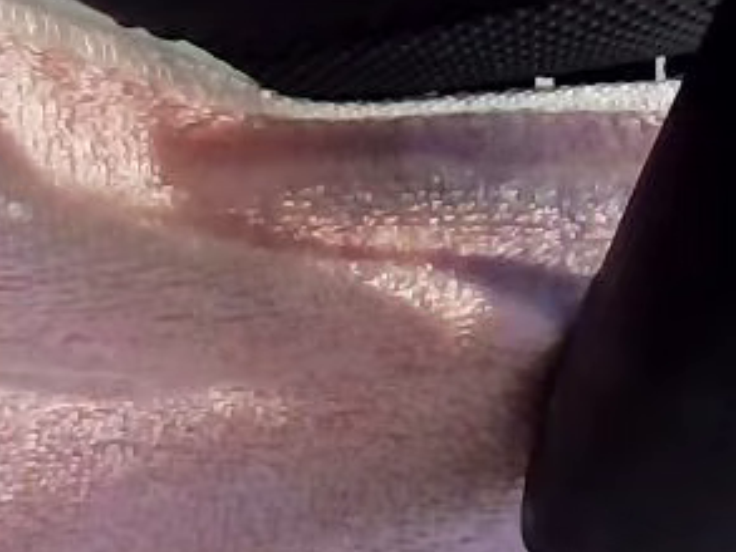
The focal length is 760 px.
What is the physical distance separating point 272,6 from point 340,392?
0.043 metres

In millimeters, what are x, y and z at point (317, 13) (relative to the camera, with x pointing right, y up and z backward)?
(-3, 21, -64)

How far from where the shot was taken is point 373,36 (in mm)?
66

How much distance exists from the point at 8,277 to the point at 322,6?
58 mm

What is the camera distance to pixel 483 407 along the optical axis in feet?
0.284

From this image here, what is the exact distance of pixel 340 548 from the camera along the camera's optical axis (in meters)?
0.089

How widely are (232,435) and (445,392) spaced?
0.082 ft

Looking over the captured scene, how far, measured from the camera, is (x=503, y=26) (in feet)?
0.211

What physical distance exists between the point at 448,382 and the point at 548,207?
0.025 metres

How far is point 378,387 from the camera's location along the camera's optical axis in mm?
89

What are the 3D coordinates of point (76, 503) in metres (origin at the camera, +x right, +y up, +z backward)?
(-0.033, -0.027, -0.096)

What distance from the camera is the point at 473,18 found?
63 mm

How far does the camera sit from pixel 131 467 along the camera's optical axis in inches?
3.73

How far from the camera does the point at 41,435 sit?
9.8cm

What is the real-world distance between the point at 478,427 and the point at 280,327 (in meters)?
0.026

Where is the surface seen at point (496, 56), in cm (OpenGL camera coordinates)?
(1.2, 2.0, -6.9)

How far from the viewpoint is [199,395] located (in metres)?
0.094
